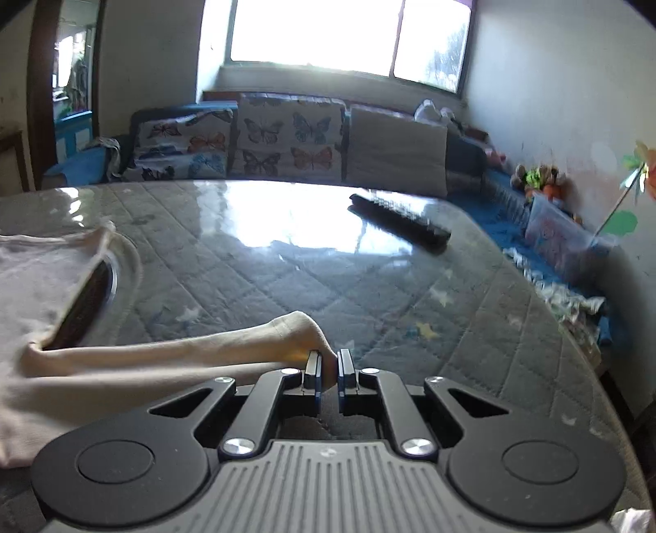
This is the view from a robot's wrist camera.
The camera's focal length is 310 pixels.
Relative to the camera, the point at (564, 215) sits at a depth of 3 ft.
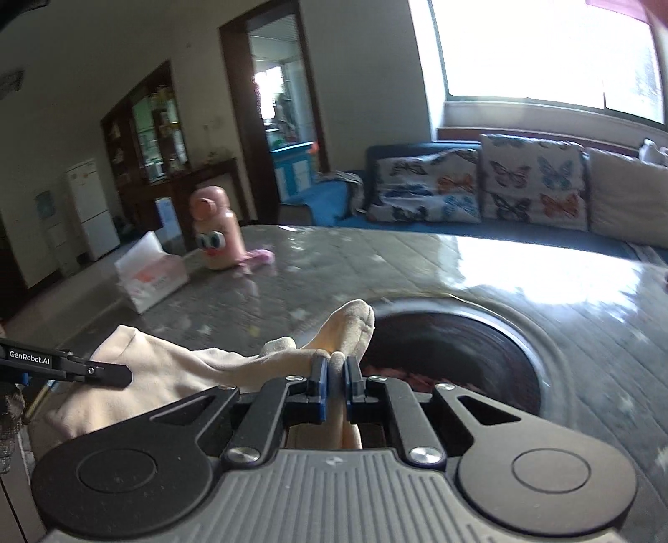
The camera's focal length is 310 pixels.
Relative to the camera, the point at (228, 53) sits at a depth of 7 ft.
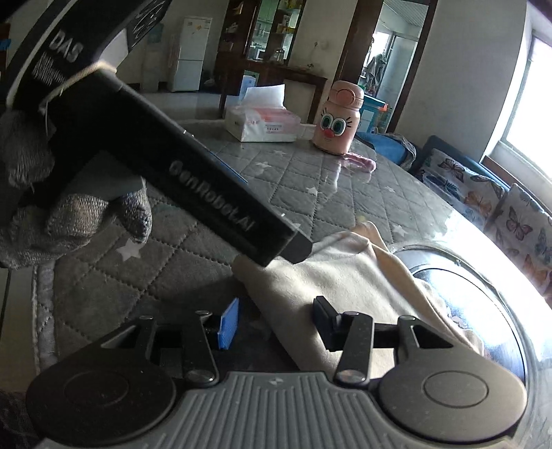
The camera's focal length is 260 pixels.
Relative to the camera, the point at (272, 60) sits at a depth of 8 ft.
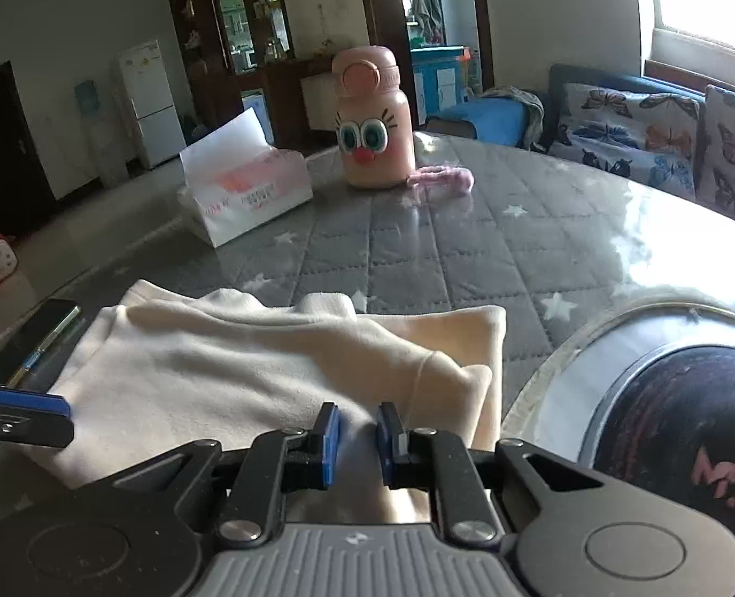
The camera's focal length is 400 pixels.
Relative to the camera, the point at (329, 153) sits at a depth of 2 ft.
